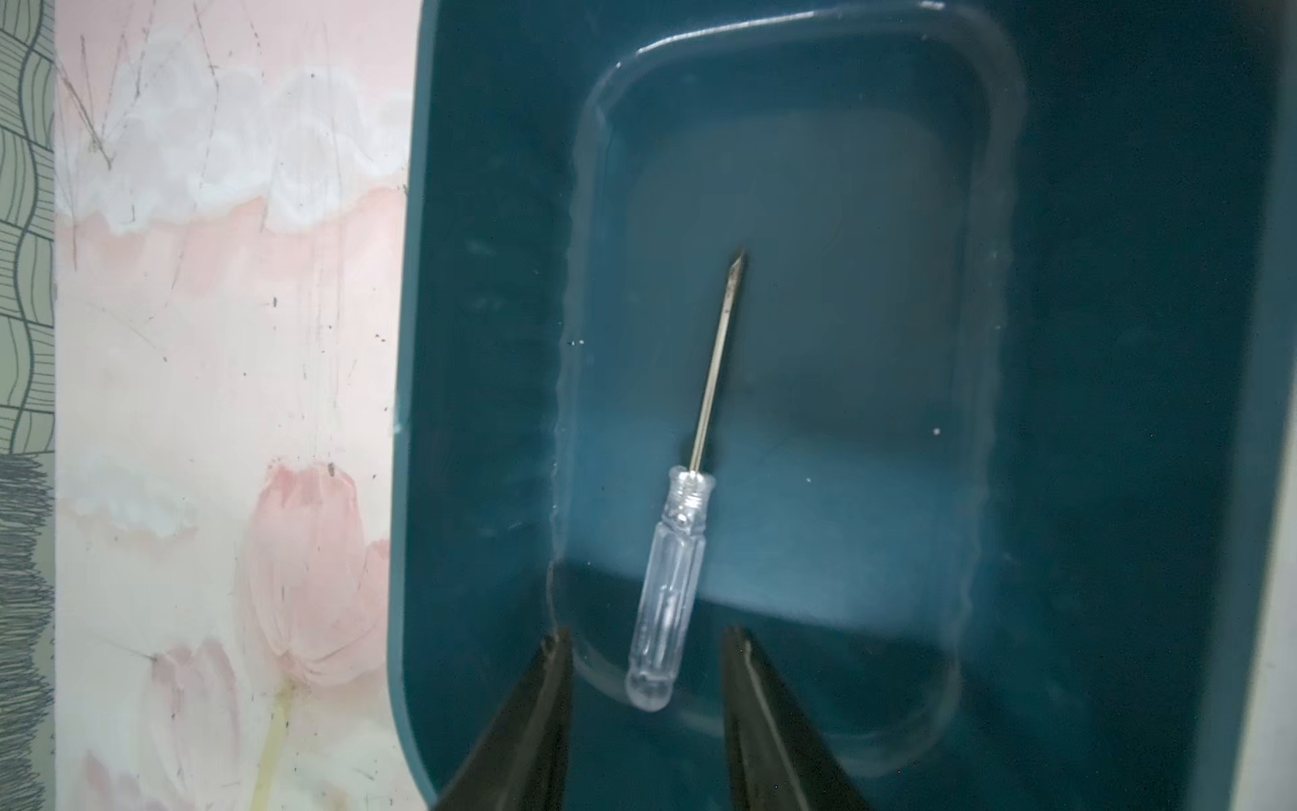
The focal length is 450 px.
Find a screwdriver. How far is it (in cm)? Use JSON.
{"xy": [669, 593], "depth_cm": 15.8}
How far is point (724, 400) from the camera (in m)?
0.16
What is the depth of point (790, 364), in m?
0.15
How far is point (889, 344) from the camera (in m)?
0.14
